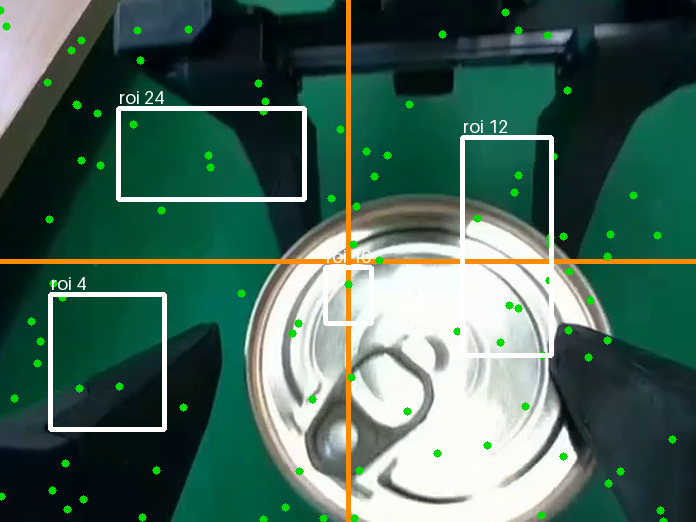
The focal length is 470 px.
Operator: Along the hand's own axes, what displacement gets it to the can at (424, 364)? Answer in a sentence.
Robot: The end effector reaches the can at (424, 364) with its fingertips after moving 7 mm to the right, 4 mm down and 0 mm back.
